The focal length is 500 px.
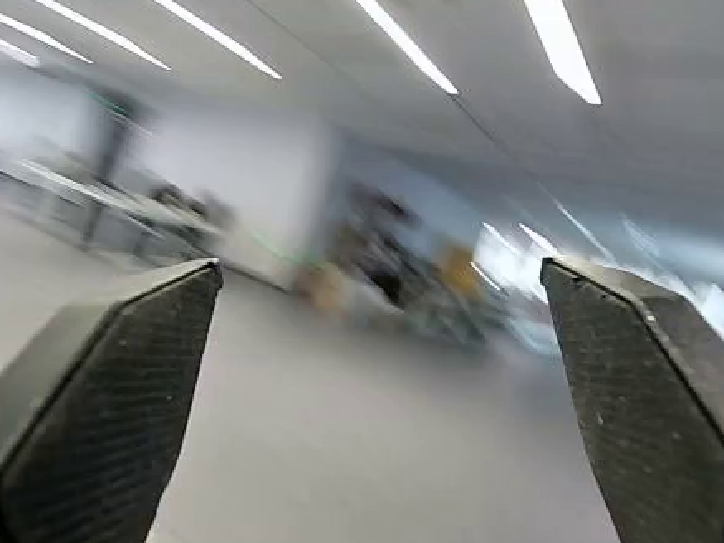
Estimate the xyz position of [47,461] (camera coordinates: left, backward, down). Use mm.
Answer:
(35, -58, 21)

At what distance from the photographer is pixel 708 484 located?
0.059 metres

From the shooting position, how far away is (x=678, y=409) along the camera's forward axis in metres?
0.062

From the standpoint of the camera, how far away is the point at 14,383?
2.38 inches

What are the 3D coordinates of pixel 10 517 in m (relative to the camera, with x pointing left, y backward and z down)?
(0.036, -0.053, 0.025)

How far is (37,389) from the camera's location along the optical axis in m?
0.059

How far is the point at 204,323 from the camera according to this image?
0.326 feet

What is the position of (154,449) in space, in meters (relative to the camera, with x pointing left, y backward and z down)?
(0.032, -0.080, 0.028)

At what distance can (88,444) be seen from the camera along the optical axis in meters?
0.064

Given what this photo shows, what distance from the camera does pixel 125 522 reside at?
0.074 m

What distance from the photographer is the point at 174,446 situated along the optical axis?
9.0 centimetres

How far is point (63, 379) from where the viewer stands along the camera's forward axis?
0.197ft
